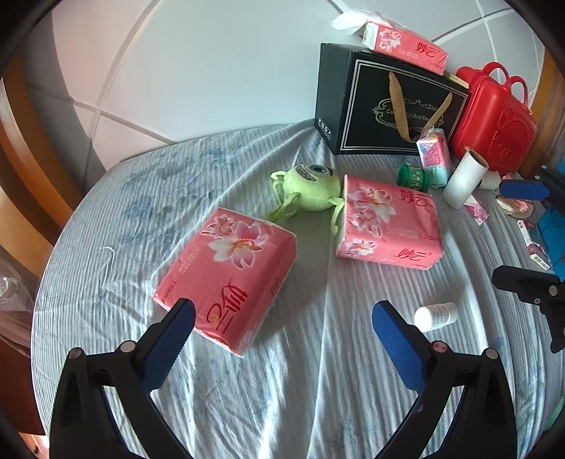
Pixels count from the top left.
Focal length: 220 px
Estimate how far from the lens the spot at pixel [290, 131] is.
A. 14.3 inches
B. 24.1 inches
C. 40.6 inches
A
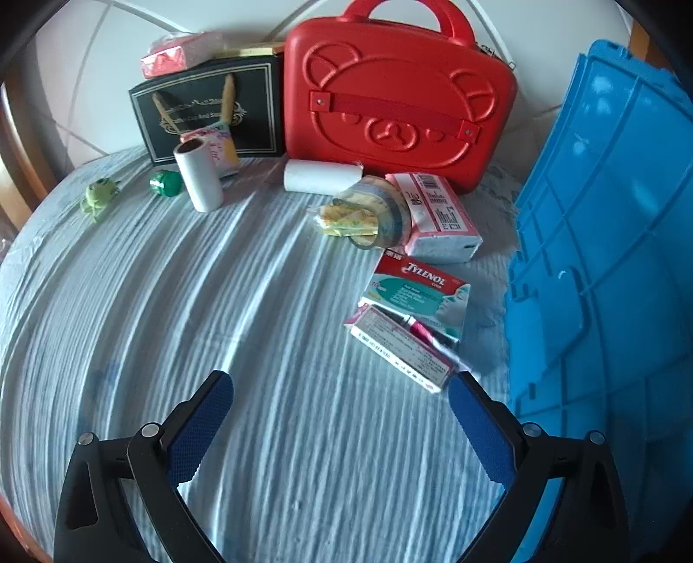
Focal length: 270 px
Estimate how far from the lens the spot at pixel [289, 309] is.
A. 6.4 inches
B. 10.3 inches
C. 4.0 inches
B
